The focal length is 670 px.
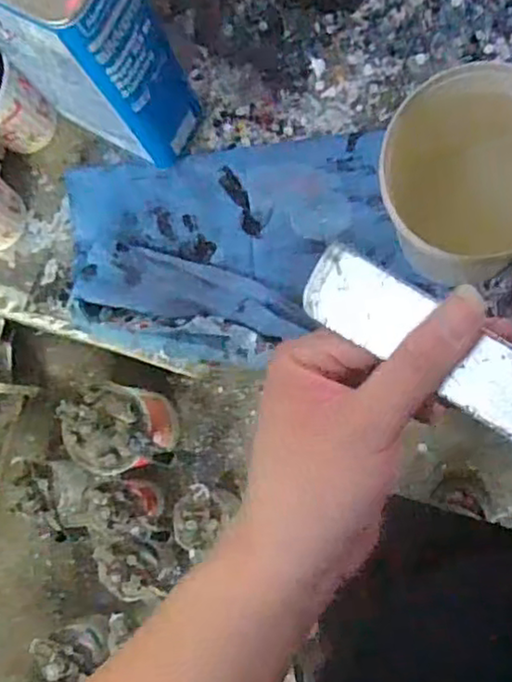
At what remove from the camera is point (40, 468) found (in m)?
1.358

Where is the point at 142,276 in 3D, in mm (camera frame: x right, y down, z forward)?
(-87, -48, 530)

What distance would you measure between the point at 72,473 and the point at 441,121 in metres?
1.127

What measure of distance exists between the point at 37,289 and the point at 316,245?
229mm

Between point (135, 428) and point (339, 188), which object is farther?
point (135, 428)

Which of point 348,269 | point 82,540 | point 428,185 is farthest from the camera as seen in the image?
point 82,540

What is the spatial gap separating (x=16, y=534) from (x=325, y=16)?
127.0cm

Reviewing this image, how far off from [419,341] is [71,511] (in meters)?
1.239

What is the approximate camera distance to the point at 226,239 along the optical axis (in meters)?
0.534

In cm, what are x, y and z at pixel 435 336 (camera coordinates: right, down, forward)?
(6.9, -0.1, 25.5)

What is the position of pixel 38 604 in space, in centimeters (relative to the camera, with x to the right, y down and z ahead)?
(-48.2, 58.5, 145.1)

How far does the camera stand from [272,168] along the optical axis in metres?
0.534

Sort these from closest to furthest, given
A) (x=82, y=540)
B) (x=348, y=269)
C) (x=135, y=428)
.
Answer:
(x=348, y=269) → (x=135, y=428) → (x=82, y=540)

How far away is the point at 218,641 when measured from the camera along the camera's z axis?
294mm

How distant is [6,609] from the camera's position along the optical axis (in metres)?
1.429

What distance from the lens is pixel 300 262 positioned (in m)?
0.518

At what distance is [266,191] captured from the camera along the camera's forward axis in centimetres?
53.2

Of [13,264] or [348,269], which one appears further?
[13,264]

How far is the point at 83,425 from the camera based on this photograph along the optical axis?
1238mm

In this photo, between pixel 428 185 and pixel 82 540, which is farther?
pixel 82 540

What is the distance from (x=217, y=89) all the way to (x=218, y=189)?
0.255 ft

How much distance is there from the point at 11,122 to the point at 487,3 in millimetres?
357

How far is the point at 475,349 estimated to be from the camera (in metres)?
0.261
